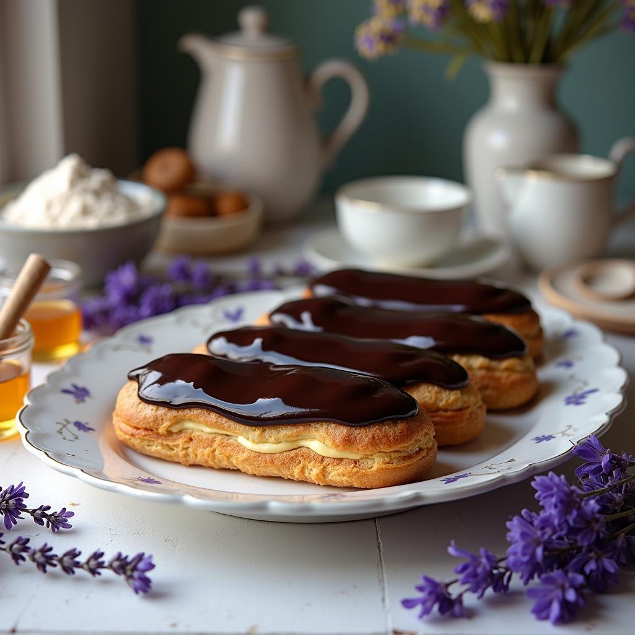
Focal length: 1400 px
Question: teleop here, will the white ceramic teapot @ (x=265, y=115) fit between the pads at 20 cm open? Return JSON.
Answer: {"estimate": true}

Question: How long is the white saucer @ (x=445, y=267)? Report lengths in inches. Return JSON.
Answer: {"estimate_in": 6.2}

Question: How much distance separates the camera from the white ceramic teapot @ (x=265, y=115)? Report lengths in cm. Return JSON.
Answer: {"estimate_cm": 115.7}

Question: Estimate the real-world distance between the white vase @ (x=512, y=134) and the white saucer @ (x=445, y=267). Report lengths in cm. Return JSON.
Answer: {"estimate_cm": 13.7}

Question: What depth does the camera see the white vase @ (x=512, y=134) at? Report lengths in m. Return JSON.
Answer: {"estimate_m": 1.125}

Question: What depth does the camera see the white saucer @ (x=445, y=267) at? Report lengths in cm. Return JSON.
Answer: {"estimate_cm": 106.6}

